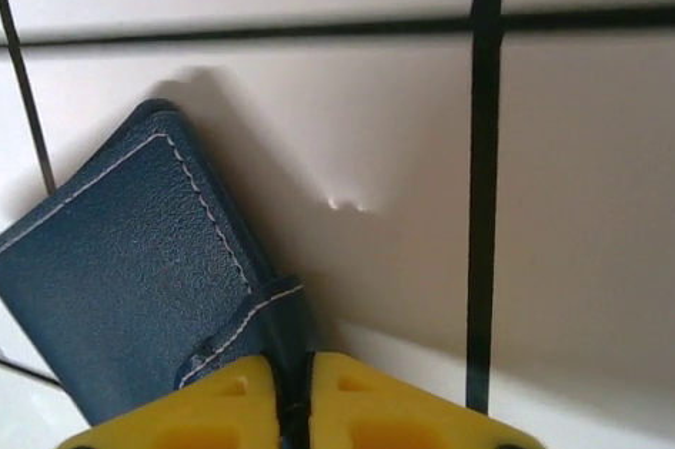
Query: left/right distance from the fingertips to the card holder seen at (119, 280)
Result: The left-right offset of the card holder seen at (119, 280) with respect to the end effector is 3.5 centimetres left.
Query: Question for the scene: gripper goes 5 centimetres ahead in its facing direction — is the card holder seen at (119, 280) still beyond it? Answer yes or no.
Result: no
